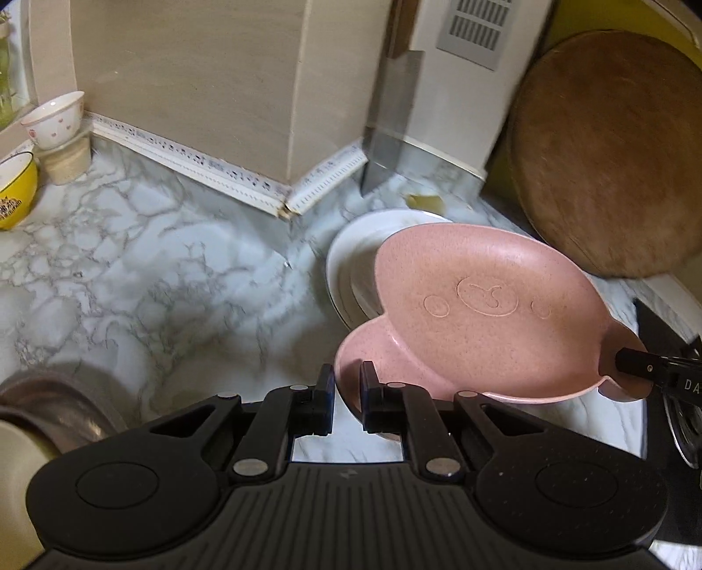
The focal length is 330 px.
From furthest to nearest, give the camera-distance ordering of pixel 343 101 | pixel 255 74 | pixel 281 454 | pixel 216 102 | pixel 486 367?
pixel 343 101, pixel 216 102, pixel 255 74, pixel 486 367, pixel 281 454

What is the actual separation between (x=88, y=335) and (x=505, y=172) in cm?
55.7

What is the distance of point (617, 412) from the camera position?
11.11 inches

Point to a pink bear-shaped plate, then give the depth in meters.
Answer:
(483, 307), 0.222 meters

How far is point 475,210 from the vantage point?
0.459 meters

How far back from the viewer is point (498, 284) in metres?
0.236

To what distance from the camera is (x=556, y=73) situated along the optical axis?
0.263 m

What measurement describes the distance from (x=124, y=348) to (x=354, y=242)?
0.239 meters

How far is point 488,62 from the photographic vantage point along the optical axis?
308 millimetres

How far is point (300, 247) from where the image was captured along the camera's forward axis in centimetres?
34.1

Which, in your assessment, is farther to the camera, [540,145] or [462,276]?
[540,145]

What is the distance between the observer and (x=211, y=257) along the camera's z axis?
31.7 cm

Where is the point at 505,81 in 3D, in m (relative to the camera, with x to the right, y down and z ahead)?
(0.197, -0.264, 0.315)

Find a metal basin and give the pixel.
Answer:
(57, 408)

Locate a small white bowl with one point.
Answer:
(55, 119)

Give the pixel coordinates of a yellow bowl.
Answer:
[13, 193]

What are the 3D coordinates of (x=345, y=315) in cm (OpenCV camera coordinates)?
(-0.2, 1.9, 28.2)

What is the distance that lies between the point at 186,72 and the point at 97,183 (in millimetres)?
253

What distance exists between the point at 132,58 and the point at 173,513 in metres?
0.436

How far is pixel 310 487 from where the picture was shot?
2.16 inches

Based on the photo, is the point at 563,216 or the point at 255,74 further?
the point at 563,216
